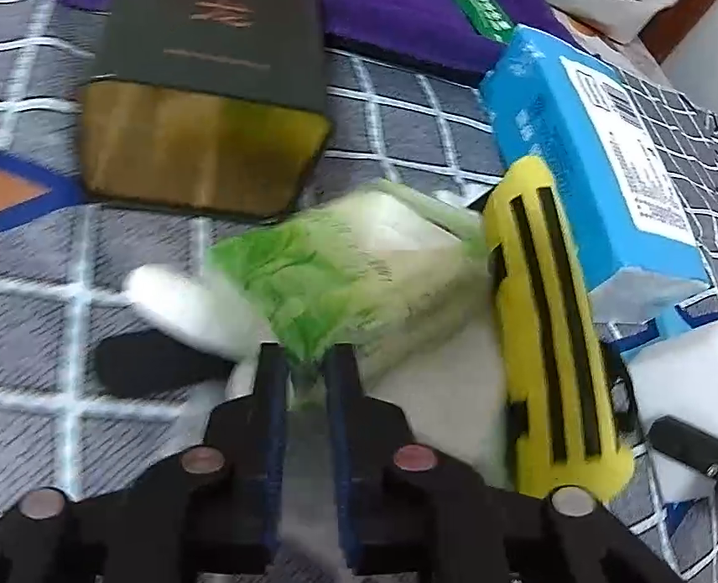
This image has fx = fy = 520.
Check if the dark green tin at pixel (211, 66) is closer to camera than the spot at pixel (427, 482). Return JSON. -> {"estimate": false}
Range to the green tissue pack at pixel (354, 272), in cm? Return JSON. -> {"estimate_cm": 14.4}
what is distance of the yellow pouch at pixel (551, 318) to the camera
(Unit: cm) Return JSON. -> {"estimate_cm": 14.1}
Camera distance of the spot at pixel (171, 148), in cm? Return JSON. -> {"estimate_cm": 15.0}
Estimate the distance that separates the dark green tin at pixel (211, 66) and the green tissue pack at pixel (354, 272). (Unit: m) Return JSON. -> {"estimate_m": 0.073}
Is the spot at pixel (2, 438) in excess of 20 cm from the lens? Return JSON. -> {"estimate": false}
